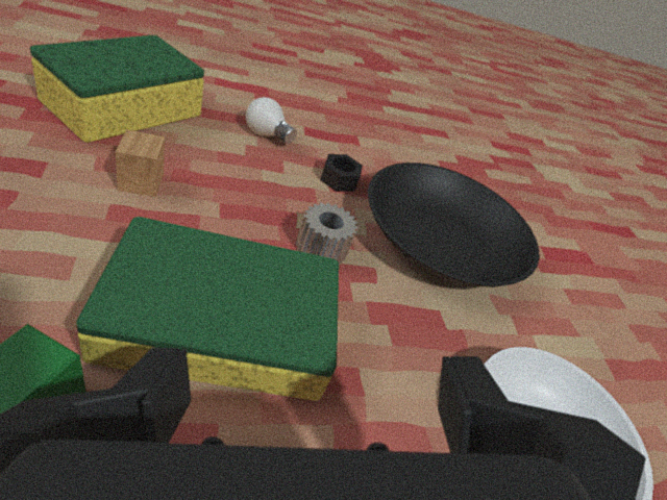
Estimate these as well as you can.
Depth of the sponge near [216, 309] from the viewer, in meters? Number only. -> 0.186
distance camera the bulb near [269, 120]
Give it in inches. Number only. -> 12.6
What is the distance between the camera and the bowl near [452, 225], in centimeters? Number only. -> 31.7
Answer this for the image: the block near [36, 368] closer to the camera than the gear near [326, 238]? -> Yes.
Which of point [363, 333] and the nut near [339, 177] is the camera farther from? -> nut near [339, 177]
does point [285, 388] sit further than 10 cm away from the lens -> Yes.
